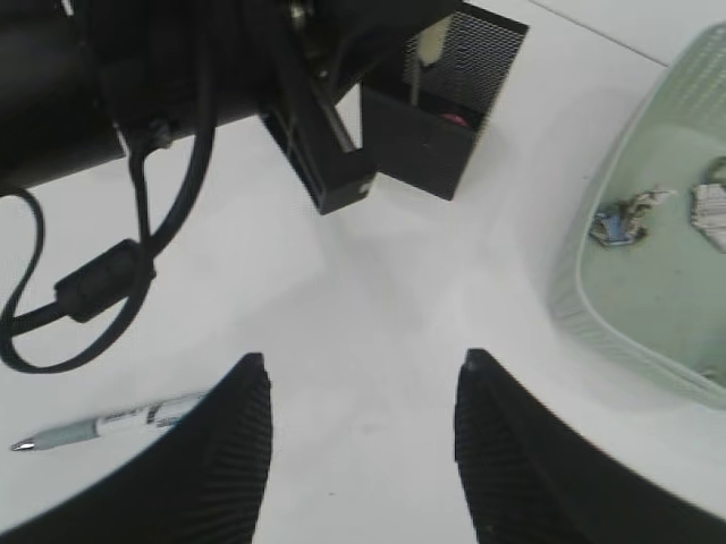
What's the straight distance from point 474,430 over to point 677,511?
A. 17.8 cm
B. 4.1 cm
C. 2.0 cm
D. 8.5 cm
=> B. 4.1 cm
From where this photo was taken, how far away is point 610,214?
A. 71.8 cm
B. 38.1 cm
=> B. 38.1 cm
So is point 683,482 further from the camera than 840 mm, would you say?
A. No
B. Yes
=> A. No
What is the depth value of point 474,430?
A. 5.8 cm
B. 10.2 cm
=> B. 10.2 cm
